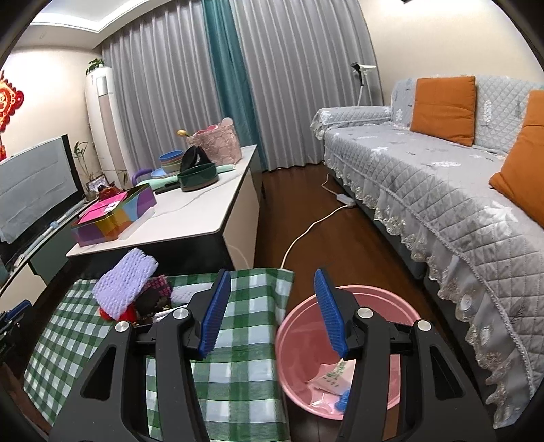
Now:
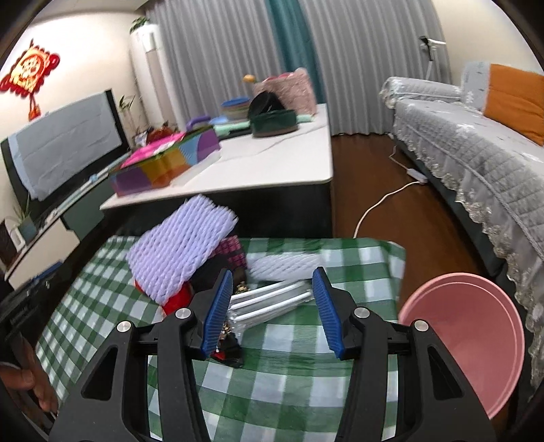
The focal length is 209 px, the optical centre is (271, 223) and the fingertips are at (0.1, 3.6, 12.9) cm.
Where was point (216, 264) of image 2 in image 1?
[152, 294]
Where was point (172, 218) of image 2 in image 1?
[119, 264]
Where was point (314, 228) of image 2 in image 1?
[219, 265]
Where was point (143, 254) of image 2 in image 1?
[103, 289]
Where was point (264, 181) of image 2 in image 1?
[181, 234]
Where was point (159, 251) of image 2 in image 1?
[112, 286]
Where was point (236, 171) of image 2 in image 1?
[164, 225]
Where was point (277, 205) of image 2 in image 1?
[194, 249]
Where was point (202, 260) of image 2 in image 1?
[137, 290]
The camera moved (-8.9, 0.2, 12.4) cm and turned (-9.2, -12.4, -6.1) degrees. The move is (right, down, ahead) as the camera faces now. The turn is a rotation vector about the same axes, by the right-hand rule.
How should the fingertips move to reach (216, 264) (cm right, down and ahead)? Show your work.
In image 1: (152, 294)
Lens distortion: too large to triangulate
Depth by eye ~ 24.1 cm
Right of the camera ~ -6.6 cm
Down from the camera ~ 4.9 cm
Offset = (right, down, depth) - fingertips = (-6.6, 4.9, 24.1) - (0.1, 3.6, 12.9) = (-6.7, 1.3, 11.2) cm
Between the fingers? no
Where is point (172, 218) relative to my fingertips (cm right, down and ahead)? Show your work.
In image 1: (119, 264)
Lens distortion: too large to triangulate
Depth by eye ~ 25.0 cm
Right of the camera ~ -12.9 cm
Down from the camera ~ -0.7 cm
Offset = (right, down, depth) - fingertips = (-12.9, -0.7, 25.0) - (0.1, 3.6, 12.9) = (-13.0, -4.3, 12.1) cm
Between the fingers? no
